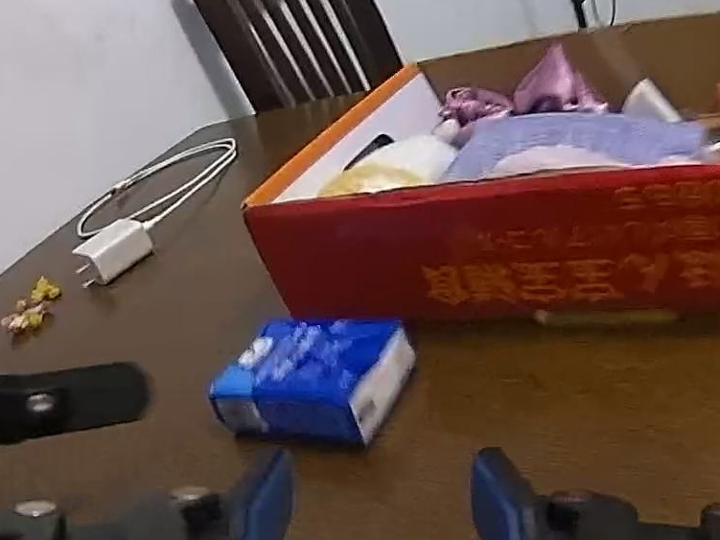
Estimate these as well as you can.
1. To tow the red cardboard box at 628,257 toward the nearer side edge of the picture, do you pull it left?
no
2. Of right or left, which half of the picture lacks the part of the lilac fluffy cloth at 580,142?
left
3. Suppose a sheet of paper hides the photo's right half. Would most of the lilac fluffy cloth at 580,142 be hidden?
yes
